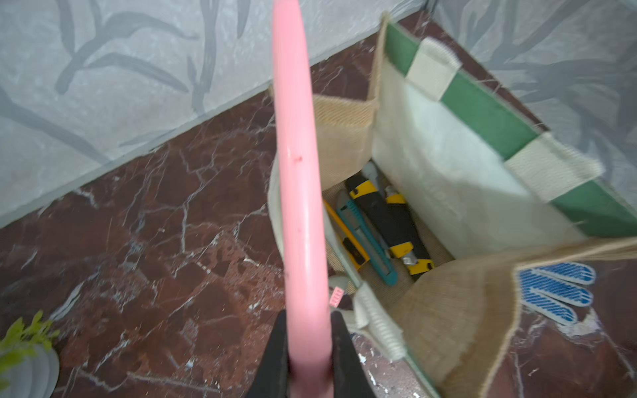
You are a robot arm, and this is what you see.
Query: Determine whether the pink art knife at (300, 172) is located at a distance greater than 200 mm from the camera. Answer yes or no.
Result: no
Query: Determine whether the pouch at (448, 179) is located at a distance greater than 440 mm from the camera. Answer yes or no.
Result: no
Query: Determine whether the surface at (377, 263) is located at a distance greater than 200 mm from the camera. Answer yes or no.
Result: yes
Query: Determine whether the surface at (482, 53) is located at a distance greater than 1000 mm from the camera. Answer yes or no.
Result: no
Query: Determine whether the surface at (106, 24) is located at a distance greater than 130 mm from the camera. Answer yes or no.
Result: yes
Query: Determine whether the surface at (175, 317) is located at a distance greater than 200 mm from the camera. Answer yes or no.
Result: yes
